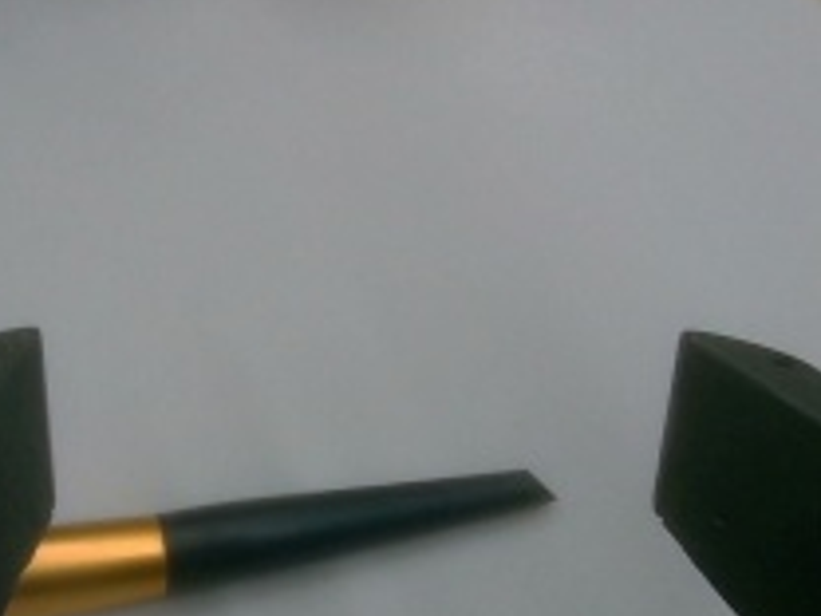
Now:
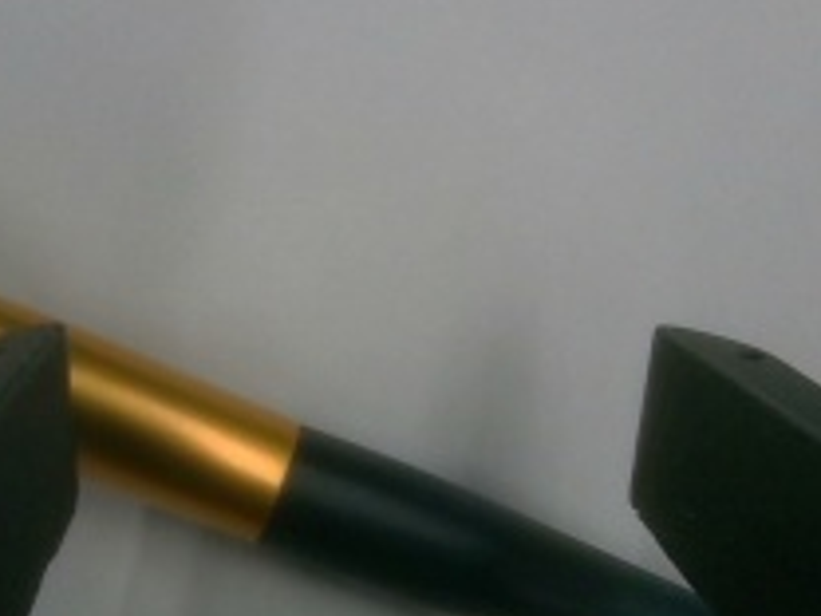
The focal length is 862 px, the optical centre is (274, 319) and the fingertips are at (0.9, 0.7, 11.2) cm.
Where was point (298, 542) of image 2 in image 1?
[212, 574]
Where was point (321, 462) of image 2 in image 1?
[207, 520]
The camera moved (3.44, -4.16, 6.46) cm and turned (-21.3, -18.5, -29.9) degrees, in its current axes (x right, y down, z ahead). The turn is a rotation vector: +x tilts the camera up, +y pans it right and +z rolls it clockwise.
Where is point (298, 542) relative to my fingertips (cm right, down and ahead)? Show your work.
Same point in image 1: (212, 574)
Lens distortion: small
Without the rotation = (212, 574) rotated by (21.3, 18.5, 29.9) degrees = (447, 268)
Parallax in y = 268 - 542 = -274 px
Pixels from centre = 268 - 319 = -51 px
Depth = (focal length · move down - pixels from centre · move ahead) / parallax = (862 · (-4.16) - (-51) · 6.46) / (-274) = (-3585.92 - (-329.46)) / (-274) = -3256.46 / (-274) = 11.9 cm
Right of the camera = (x - centre x) · depth / focal length = (298 - 274) · 11.9 / 862 = 0.3 cm
Down from the camera = (y - centre y) · depth / focal length = (542 - 319) · 11.9 / 862 = 3.1 cm
Offset = (right, down, depth) - fingertips = (0.3, 3.1, 11.9) - (0.9, 0.7, 11.2) = (-0.6, 2.4, 0.7) cm
Is that point where the fingertips would close? no
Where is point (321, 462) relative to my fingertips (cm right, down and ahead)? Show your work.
Same point in image 1: (207, 520)
Lens distortion: small
Without the rotation = (207, 520) rotated by (21.3, 18.5, 29.9) degrees = (470, 220)
Parallax in y = 220 - 462 = -242 px
Pixels from centre = 220 - 319 = -99 px
Depth = (focal length · move down - pixels from centre · move ahead) / parallax = (862 · (-4.16) - (-99) · 6.46) / (-242) = (-3585.92 - (-639.54)) / (-242) = -2946.38 / (-242) = 12.2 cm
Right of the camera = (x - centre x) · depth / focal length = (321 - 274) · 12.2 / 862 = 0.7 cm
Down from the camera = (y - centre y) · depth / focal length = (462 - 319) · 12.2 / 862 = 2.0 cm
Offset = (right, down, depth) - fingertips = (0.7, 2.0, 12.2) - (0.9, 0.7, 11.2) = (-0.2, 1.3, 1.0) cm
Is that point where the fingertips would close? maybe
